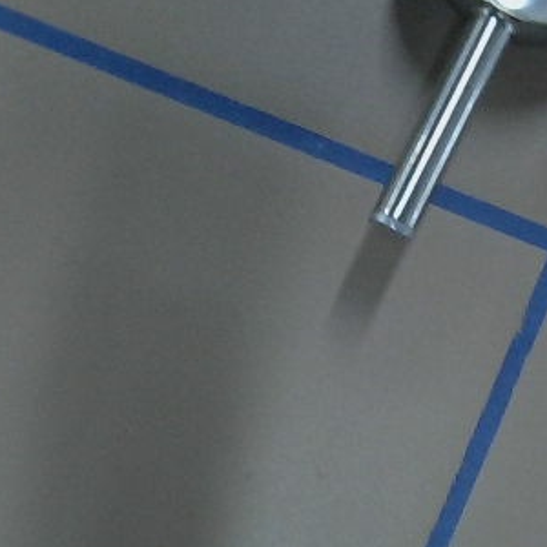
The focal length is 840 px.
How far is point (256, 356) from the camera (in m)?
0.379
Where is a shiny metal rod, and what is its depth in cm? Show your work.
Position in the image: (405, 196)
Opposite edges: (390, 227), (498, 12)
Apparent span = √((498 - 390)² + (227 - 12)²) = 241 px
Real span ≈ 9.6 cm
Distance = focal length × real span / apparent span = 840 × 9.6 / 241 = 33.5 cm
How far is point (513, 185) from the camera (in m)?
0.377
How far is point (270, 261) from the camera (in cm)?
37.6
